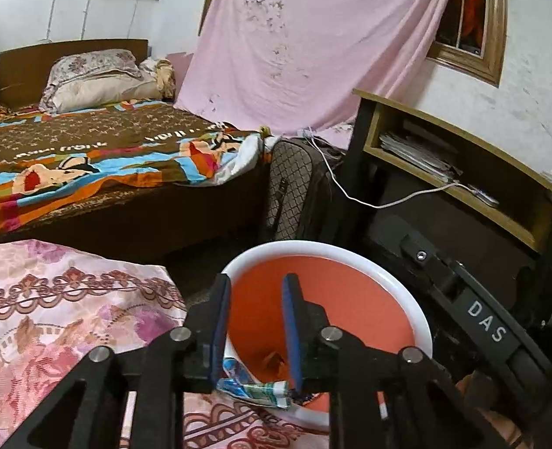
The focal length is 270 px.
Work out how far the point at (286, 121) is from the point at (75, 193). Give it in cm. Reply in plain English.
Straight-line distance, the point at (286, 121) to the point at (75, 193): 95.5 cm.
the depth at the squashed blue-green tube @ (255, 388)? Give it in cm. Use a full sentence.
From where the picture was taken, the squashed blue-green tube @ (255, 388) is about 17.4 cm away.
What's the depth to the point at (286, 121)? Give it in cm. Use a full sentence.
The depth of the point at (286, 121) is 118.5 cm.
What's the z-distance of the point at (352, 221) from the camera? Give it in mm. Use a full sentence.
Seen from the camera, the point at (352, 221) lies at a depth of 766 mm.
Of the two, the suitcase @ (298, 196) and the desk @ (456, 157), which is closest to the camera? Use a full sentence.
In this photo, of the suitcase @ (298, 196) and the desk @ (456, 157), the one closer to the camera is the desk.
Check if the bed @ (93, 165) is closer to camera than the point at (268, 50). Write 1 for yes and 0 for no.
1
